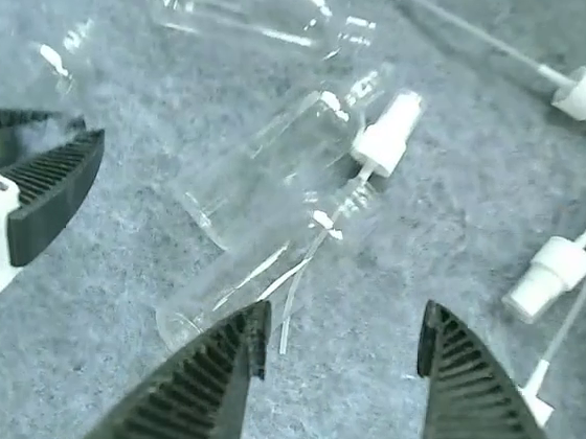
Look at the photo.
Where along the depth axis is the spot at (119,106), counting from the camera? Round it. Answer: Close to 26 cm.
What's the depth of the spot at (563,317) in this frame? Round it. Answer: The spot at (563,317) sits about 23 cm away.
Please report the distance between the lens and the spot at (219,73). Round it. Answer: 26 cm or so.
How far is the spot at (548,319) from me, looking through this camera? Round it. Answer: 23 cm or so.
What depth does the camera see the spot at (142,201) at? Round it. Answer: Its depth is about 25 cm.
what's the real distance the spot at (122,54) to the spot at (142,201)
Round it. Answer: Straight line: 8 cm.
